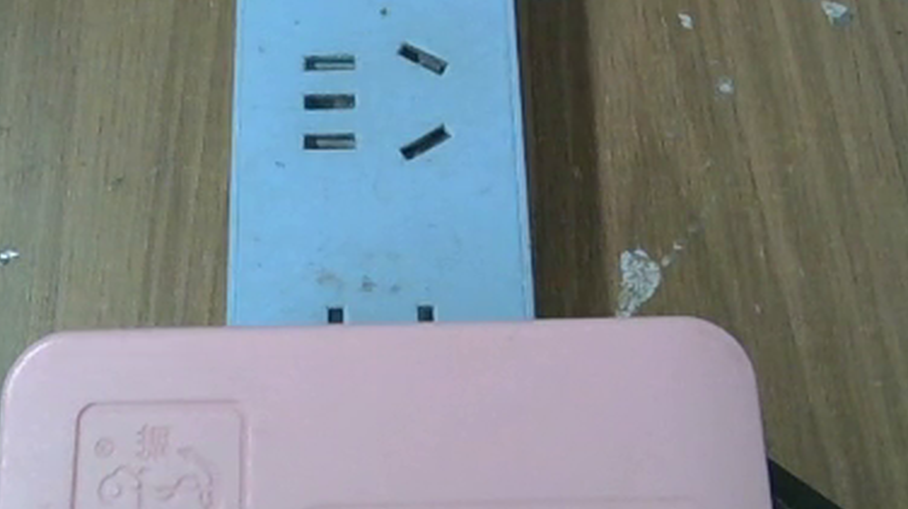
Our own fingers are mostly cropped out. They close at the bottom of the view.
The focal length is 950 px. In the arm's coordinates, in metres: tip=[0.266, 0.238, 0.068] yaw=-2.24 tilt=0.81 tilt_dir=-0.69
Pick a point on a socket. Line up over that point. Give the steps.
Socket: at (380, 172)
Spot straight below the gripper: (385, 499)
Offset right in the picture ≈ 0.000 m
Offset up in the picture ≈ 0.046 m
Picture right, in the arm's axes = (cos(yaw), sin(yaw)) = (cos(-2.24), sin(-2.24)) = (-0.620, -0.784)
Picture up, in the arm's axes = (-sin(yaw), cos(yaw)) = (0.784, -0.620)
Move = offset right × picture right + offset up × picture up = 0.000 × (-0.620, -0.784) + 0.046 × (0.784, -0.620) = (0.036, -0.029) m
Target = tip + move = (0.266, 0.238) + (0.036, -0.029) = (0.302, 0.209) m
Length of the move = √(0.036² + (-0.029)²) = 0.046 m
Lined up before the move (within 0.02 m)? 0.046 ≥ 0.02, so no
